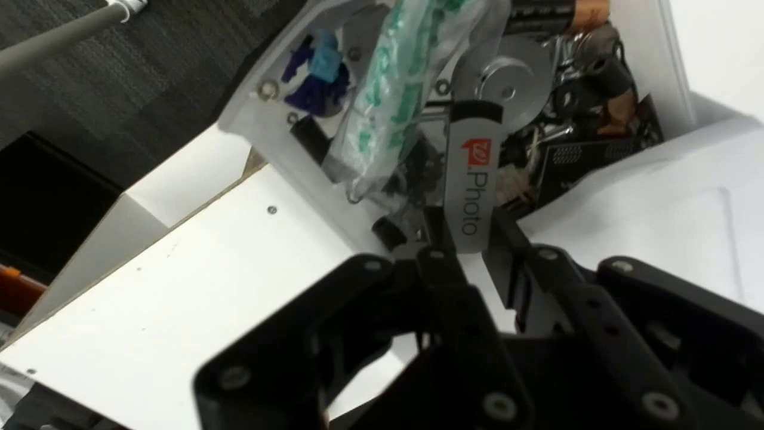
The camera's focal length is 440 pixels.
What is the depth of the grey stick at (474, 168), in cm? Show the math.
Actual size ~ 5.5 cm
Edge pixels: (469, 253), (478, 101)
Size in the image = sqrt((478 - 469)**2 + (253 - 101)**2) = 152 px
Depth = focal length * actual size / size in the image = 440 * 5.5 / 152 = 15.9 cm
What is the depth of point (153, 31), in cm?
103.9
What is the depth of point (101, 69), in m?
1.07
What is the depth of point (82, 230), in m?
1.12
